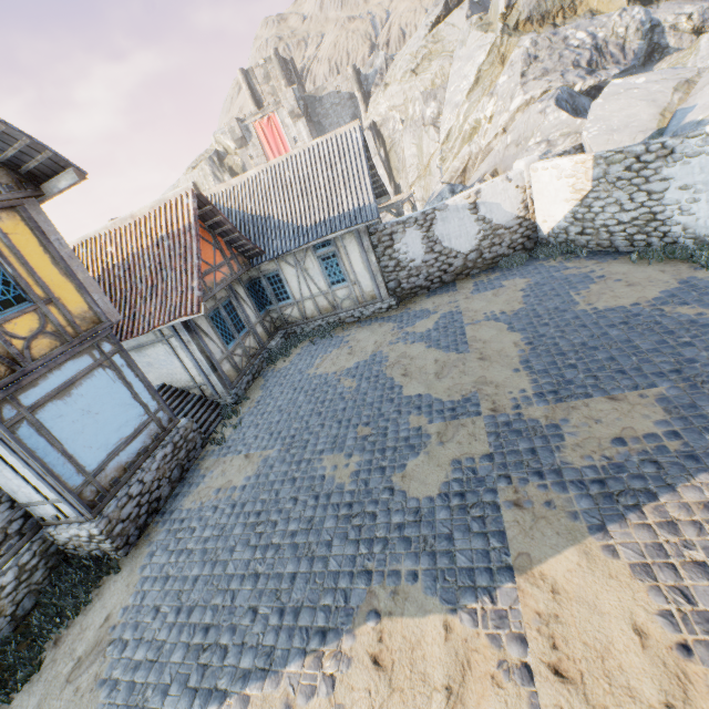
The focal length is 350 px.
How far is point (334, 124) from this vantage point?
42.3 meters

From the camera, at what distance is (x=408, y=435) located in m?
7.48

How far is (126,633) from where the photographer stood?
589cm

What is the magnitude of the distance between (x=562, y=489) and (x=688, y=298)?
20.1 feet

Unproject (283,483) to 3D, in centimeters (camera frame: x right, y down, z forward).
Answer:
(-154, 277, 762)

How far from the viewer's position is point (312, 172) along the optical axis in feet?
43.0

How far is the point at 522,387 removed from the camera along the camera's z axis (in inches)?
295

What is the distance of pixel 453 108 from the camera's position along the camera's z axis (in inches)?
1118

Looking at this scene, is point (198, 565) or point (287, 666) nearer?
point (287, 666)

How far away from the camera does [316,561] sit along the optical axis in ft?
18.9

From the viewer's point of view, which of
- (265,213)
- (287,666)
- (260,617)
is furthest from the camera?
(265,213)

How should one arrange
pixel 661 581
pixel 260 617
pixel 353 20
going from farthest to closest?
pixel 353 20 → pixel 260 617 → pixel 661 581

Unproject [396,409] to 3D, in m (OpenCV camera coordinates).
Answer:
(0.98, 1.30, 8.40)

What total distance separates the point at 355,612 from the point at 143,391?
23.7 ft

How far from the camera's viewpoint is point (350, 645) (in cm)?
456

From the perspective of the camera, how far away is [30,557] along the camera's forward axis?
285 inches

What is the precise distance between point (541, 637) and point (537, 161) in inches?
534

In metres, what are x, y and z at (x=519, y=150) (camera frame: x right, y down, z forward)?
(8.15, -10.13, 17.56)

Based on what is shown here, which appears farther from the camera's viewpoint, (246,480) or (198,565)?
(246,480)

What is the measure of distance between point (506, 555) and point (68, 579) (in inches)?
336

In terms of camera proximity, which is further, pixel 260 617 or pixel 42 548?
pixel 42 548

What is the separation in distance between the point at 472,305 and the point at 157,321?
377 inches

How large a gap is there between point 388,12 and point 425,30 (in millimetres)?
49473
